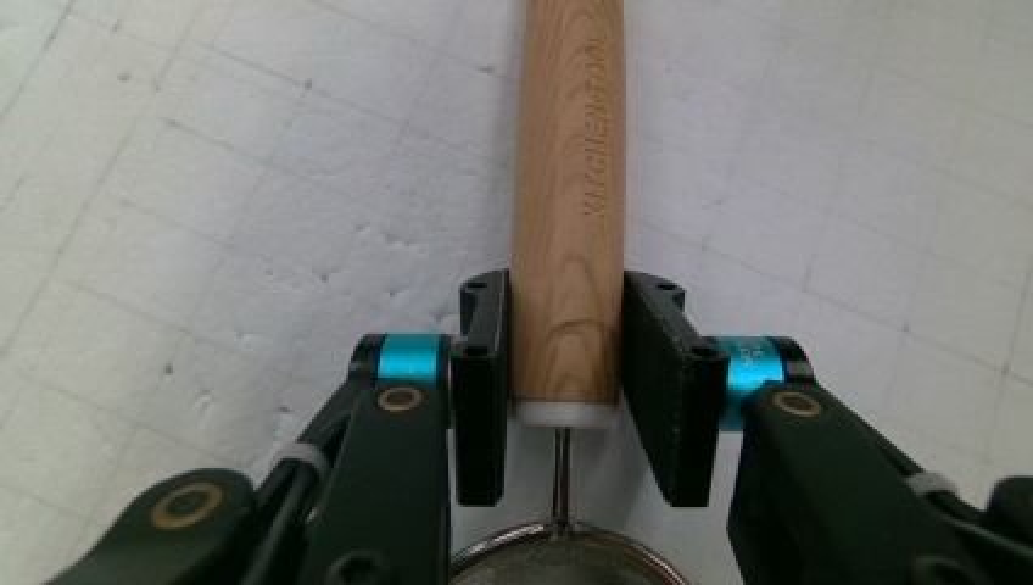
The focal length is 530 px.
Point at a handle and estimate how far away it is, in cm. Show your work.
Position in the image: (568, 225)
Edges: (518, 211), (623, 214)
Apparent span = sqrt((623 - 518)^2 + (214 - 211)^2) = 105 px
Physical span: about 1.7 cm
Distance = focal length * physical span / apparent span = 530 * 1.7 / 105 = 8.6 cm
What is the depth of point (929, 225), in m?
0.12
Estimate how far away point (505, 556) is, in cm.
8.7
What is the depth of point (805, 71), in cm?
12.4
